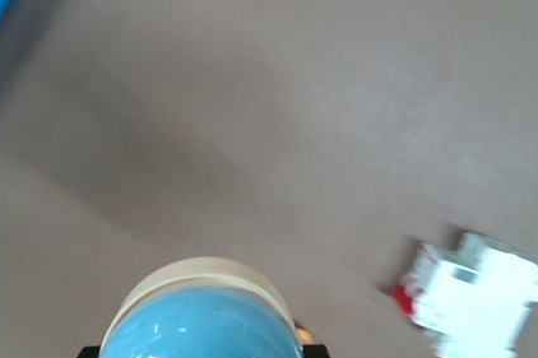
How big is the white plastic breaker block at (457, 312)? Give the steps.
Actual size: about 8.0 cm
Opposite edges: (436, 354), (495, 241)
Size in pixels = sqrt((495 - 436)^2 + (354 - 241)^2) = 127 px
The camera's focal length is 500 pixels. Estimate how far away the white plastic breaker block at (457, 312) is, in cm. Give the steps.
Distance from the camera = focal length * actual size / size in pixels = 500 * 8.0 / 127 = 31.5 cm
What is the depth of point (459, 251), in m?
0.326
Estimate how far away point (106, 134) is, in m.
0.330
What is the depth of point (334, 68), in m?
0.310
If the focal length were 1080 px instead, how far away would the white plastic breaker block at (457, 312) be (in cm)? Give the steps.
Distance from the camera = focal length * actual size / size in pixels = 1080 * 8.0 / 127 = 68.0 cm
